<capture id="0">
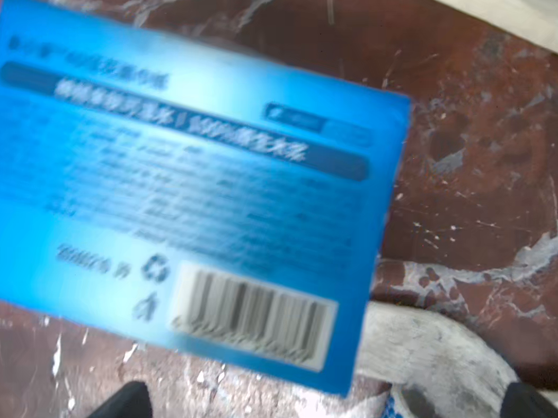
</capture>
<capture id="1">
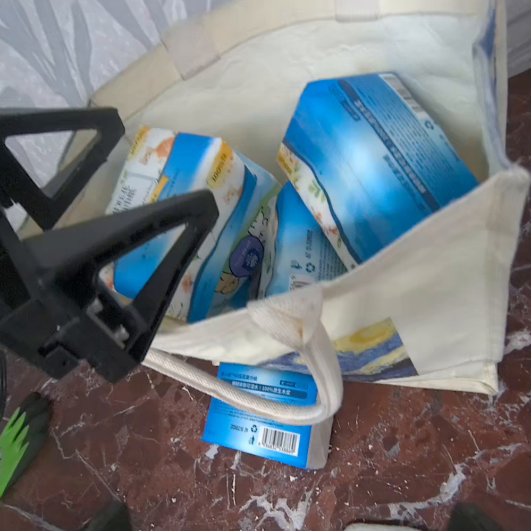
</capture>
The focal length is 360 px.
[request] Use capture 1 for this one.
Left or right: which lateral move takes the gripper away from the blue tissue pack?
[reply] left
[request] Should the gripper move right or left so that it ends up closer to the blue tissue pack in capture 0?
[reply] left
